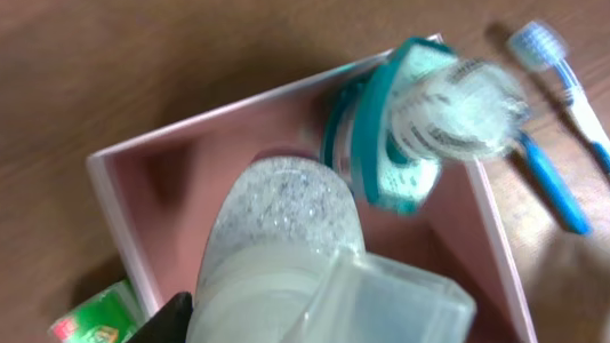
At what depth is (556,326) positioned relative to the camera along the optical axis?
0.316 metres

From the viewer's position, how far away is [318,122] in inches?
11.22

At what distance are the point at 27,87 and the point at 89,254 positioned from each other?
0.132 m

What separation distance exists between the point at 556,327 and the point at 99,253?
0.375 metres

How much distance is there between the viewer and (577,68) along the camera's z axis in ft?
1.020

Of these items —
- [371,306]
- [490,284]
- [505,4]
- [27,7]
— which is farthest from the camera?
[505,4]

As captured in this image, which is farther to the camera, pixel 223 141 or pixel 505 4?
pixel 505 4

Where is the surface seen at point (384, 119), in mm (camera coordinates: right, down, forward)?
(31, -20, 149)

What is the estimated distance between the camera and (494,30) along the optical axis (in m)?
0.302

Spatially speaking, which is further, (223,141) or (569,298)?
(569,298)

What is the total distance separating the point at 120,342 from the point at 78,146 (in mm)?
146

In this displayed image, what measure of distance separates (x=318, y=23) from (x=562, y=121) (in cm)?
21.3

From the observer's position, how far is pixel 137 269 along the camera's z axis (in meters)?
0.191

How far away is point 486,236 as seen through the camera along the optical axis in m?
0.220

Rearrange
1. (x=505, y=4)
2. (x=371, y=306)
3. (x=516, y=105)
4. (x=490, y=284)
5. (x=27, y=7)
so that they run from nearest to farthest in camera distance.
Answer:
(x=371, y=306), (x=516, y=105), (x=490, y=284), (x=27, y=7), (x=505, y=4)

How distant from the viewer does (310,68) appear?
28.7cm

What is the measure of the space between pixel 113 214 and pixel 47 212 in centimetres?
12.3

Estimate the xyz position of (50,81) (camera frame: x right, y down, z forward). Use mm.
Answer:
(-189, -67, 265)

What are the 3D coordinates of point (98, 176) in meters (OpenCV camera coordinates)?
(-0.107, 0.003, 0.185)

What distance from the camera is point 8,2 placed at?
0.260m

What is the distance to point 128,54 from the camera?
27.1cm

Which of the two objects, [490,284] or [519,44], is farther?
[519,44]

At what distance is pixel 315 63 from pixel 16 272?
0.278m
